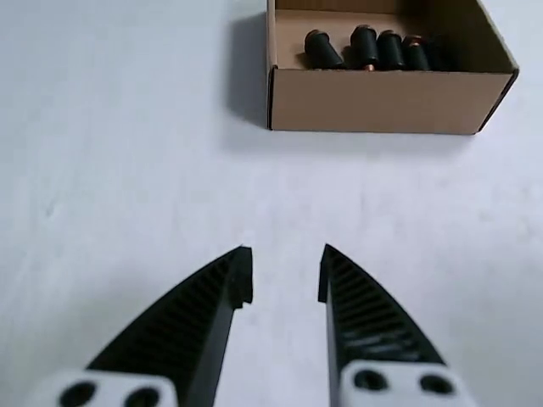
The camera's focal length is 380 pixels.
Question: Give the depth of the box wall at column 382, row 102 relative to the camera.
Answer: 25.1 cm

Question: distance from camera to the surface at column 486, row 16?
Answer: 27.3 cm

Question: Which is closer: the surface at column 523, row 148, the surface at column 104, row 359?
Answer: the surface at column 104, row 359

Question: Which is more close to camera, the surface at column 169, row 72 or the surface at column 5, row 184?
Answer: the surface at column 5, row 184

